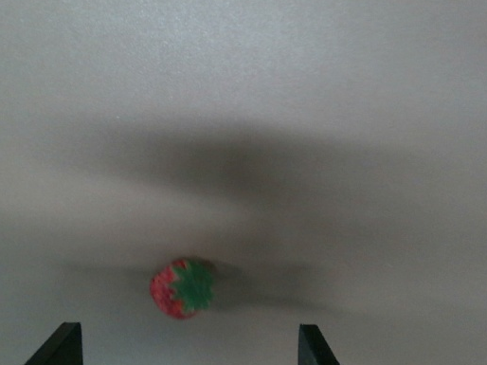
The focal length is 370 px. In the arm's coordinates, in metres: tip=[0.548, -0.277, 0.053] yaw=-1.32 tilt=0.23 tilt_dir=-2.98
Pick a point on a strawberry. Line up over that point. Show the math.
Strawberry: at (180, 288)
Going straight down, the gripper lands at: (197, 278)
Error right in the picture ≈ -0.009 m
Error up in the picture ≈ -0.003 m
Picture right, in the arm's axes = (cos(yaw), sin(yaw)) = (cos(-1.32), sin(-1.32)) = (0.248, -0.969)
Picture up, in the arm's axes = (-sin(yaw), cos(yaw)) = (0.969, 0.248)
Move = error right × picture right + error up × picture up = -0.009 × (0.248, -0.969) + (-0.003) × (0.969, 0.248) = (-0.005, 0.008) m
Goal = tip + move = (0.548, -0.277) + (-0.005, 0.008) = (0.543, -0.269) m
Length of the move = √((-0.005)² + 0.008²) = 0.009 m
Lined up to begin with (within 0.02 m)? 0.009 < 0.02, so yes
